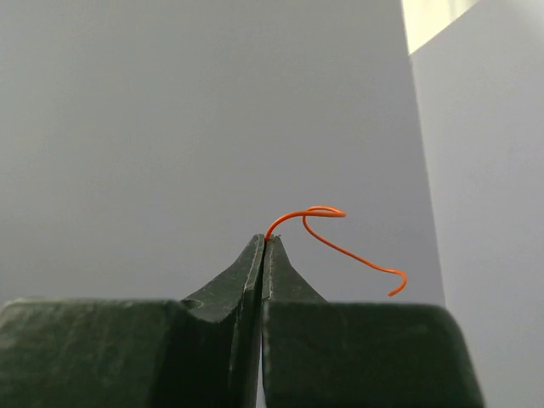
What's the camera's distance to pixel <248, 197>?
About 28.8 inches.
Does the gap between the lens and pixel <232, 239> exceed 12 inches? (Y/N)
Y.
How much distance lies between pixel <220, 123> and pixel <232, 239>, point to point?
About 9.9 inches.
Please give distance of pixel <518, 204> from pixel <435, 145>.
About 9.3 inches.
